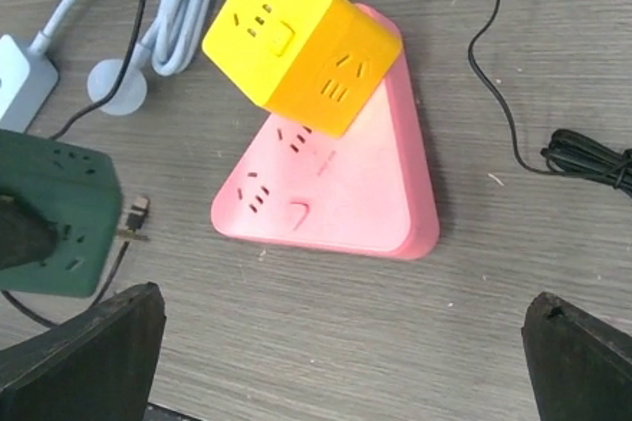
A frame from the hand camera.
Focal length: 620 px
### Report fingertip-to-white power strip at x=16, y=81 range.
The fingertips are 40.0 cm from the white power strip at x=16, y=81.

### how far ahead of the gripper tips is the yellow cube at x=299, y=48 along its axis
Close to 14.6 cm.

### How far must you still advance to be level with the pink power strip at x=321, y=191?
About 14.1 cm.

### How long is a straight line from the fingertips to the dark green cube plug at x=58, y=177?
The fingertips are 16.5 cm from the dark green cube plug at x=58, y=177.

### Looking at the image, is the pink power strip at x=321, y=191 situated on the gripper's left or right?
Looks like left.

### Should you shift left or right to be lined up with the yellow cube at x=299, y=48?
Left.

